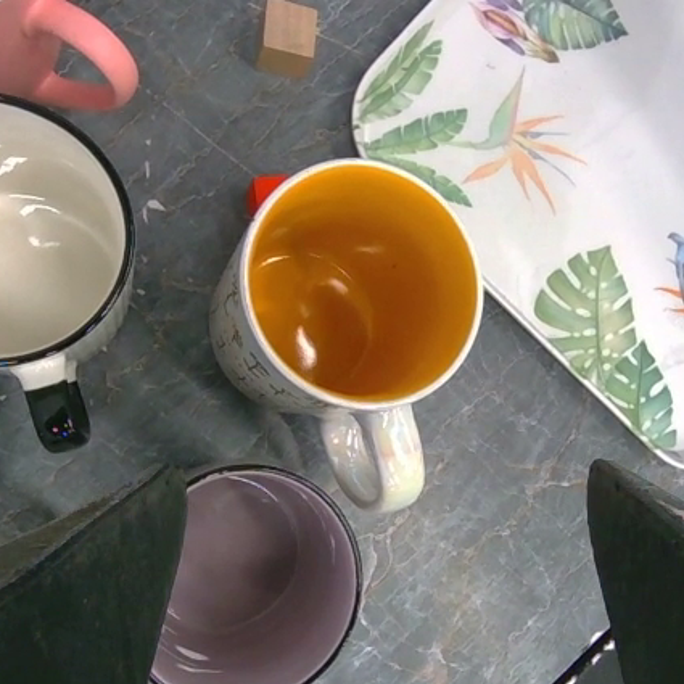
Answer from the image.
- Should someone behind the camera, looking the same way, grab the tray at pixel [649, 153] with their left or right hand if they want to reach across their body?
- Left.
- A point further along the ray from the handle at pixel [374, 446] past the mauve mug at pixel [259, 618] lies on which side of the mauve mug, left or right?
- Left.
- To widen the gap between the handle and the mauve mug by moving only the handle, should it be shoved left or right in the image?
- Right.
